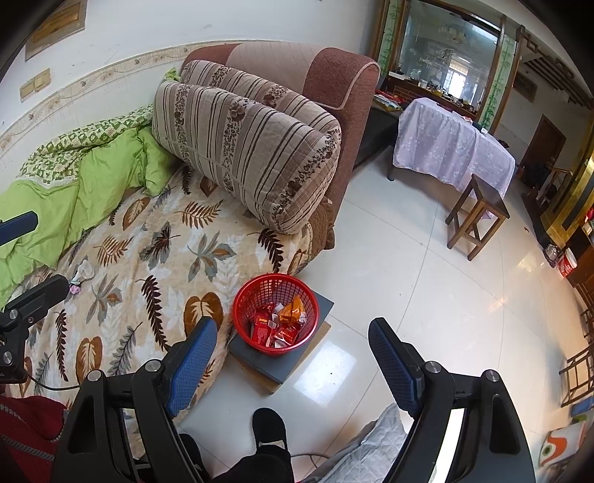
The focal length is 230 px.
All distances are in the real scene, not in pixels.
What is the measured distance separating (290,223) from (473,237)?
1.454 m

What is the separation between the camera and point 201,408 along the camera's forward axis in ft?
2.252

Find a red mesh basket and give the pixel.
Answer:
(276, 313)

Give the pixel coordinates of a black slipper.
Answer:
(269, 427)

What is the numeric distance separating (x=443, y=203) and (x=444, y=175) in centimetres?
32.6

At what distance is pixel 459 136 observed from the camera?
3.823 feet

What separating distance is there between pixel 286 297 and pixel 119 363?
1.647ft

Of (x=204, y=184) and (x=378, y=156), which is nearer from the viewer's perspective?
(x=204, y=184)

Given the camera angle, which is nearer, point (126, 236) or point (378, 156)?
point (126, 236)

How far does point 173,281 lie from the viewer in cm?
55.8

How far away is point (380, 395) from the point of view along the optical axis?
2.564ft

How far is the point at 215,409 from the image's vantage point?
2.272ft

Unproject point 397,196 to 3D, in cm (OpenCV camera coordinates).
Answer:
(83.5, -48.1, 165.5)

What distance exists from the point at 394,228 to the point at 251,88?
47.58 inches

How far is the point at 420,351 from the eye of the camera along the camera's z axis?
35.83 inches

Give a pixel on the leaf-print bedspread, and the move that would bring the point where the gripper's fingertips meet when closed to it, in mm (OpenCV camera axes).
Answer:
(149,253), offset (-448, -46, 479)

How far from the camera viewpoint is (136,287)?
0.532 m

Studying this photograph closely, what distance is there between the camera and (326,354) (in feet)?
2.907

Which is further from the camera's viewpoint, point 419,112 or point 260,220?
point 419,112

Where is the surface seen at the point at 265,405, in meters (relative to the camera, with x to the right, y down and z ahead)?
(-0.105, 0.569, 0.733)
